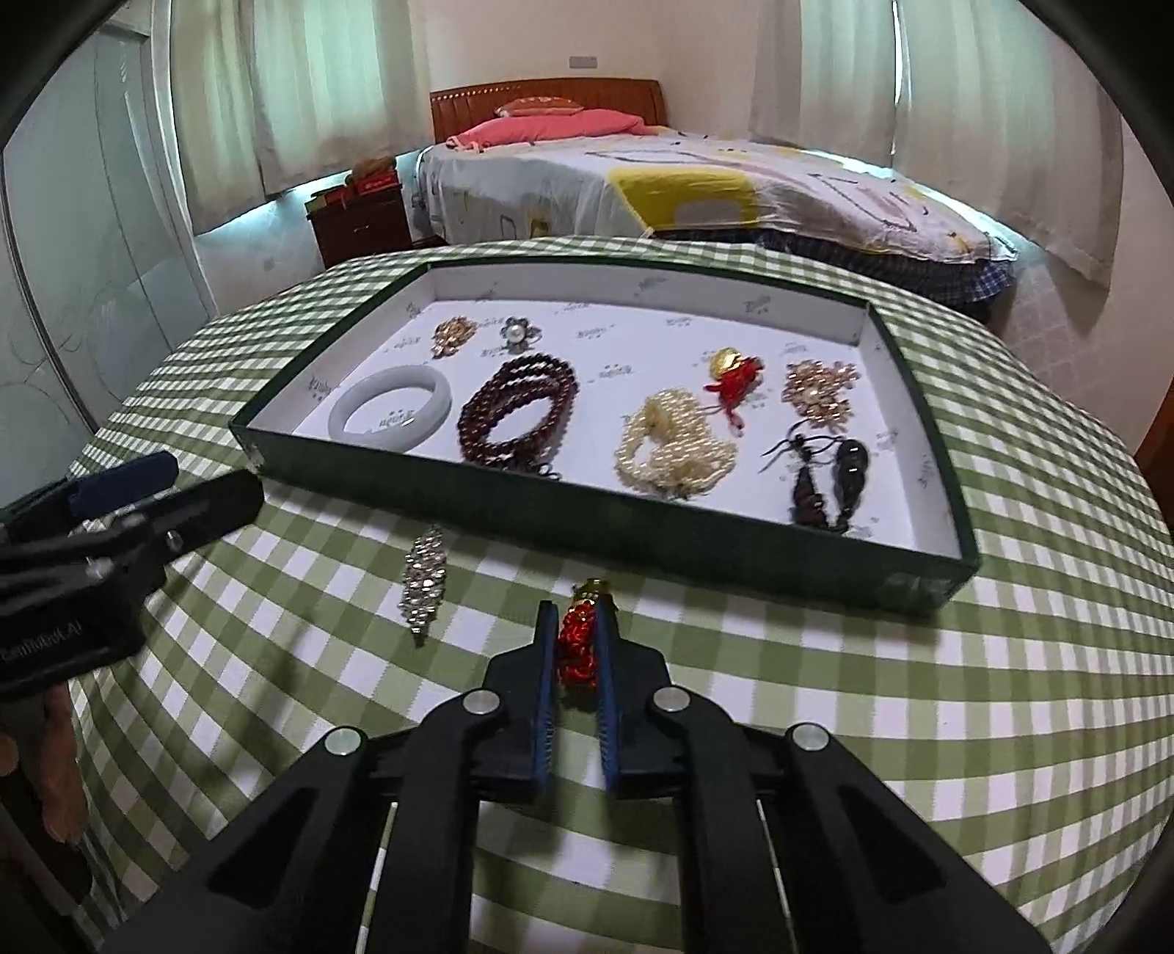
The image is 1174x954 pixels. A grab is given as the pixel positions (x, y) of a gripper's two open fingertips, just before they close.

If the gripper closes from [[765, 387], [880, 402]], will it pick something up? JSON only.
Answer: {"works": false, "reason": "blocked"}

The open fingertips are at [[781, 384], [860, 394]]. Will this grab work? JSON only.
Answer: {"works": true}

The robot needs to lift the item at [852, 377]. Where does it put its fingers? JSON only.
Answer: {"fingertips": [[779, 382], [863, 397]]}

